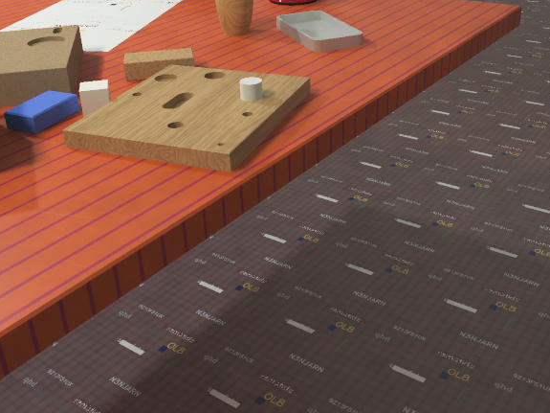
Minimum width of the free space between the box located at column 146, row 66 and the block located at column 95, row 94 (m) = 0.072 m
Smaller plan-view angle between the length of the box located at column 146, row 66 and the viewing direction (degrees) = 82 degrees
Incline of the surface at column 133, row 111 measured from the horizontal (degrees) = 0 degrees
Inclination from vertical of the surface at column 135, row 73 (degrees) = 0 degrees
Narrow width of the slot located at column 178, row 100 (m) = 0.017 m
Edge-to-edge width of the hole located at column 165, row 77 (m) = 0.024 m
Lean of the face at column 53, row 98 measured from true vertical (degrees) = 90 degrees
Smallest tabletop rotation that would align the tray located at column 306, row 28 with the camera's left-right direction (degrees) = 69 degrees
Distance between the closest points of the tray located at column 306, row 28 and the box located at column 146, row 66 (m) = 0.144 m
